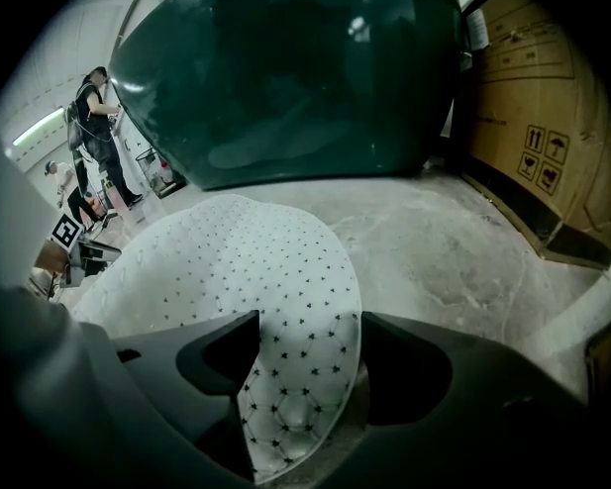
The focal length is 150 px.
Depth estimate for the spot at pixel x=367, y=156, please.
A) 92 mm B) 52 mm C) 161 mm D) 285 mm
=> D)
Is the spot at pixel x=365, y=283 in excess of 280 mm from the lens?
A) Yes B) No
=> B)
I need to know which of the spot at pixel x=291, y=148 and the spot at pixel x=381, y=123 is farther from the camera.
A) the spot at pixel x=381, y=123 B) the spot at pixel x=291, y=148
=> B)
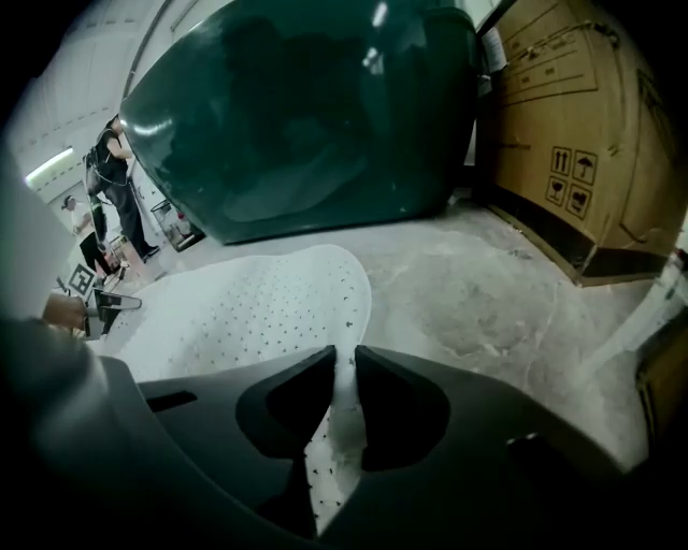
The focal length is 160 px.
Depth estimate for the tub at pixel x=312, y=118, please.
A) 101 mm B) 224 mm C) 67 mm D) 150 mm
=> B)
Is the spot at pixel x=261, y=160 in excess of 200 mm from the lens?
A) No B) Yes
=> B)
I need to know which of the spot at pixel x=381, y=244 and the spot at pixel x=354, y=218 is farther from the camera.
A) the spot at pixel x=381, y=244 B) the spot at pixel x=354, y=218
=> B)
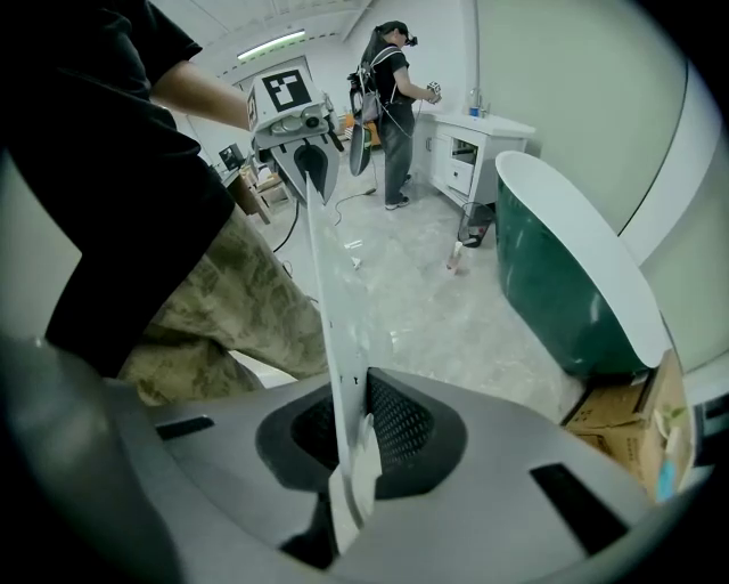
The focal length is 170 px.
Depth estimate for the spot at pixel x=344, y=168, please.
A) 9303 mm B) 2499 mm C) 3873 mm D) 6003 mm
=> B)
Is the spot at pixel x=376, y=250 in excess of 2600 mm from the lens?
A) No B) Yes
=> A)
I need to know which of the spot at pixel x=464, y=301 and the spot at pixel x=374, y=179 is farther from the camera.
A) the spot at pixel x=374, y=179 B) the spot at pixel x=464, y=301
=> A)
